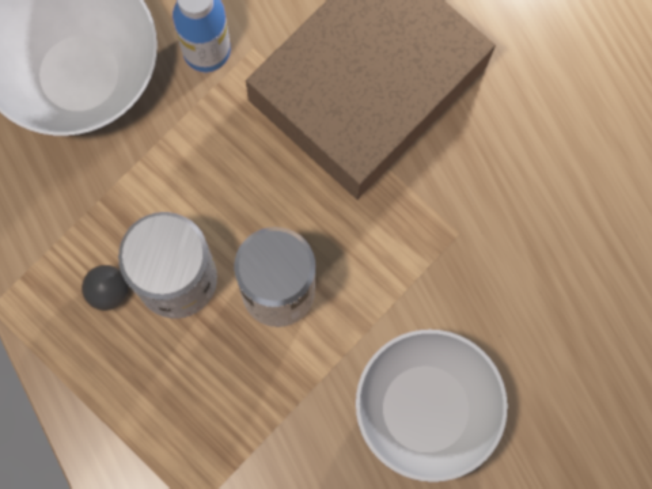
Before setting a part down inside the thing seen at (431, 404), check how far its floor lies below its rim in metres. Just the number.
0.048

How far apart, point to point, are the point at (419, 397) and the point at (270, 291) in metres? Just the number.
0.190

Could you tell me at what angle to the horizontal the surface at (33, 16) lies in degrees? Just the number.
55

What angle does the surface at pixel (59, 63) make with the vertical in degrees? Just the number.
90

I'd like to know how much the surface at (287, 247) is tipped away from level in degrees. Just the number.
0

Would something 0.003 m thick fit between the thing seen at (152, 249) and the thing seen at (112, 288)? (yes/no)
yes

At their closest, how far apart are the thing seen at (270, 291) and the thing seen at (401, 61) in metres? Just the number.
0.079

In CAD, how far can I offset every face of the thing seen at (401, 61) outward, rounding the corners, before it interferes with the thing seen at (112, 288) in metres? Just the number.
0.198

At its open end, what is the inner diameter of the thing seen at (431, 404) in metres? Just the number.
0.122

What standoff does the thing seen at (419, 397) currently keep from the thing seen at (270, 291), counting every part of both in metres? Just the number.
0.072

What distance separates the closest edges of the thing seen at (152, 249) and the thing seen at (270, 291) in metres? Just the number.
0.023

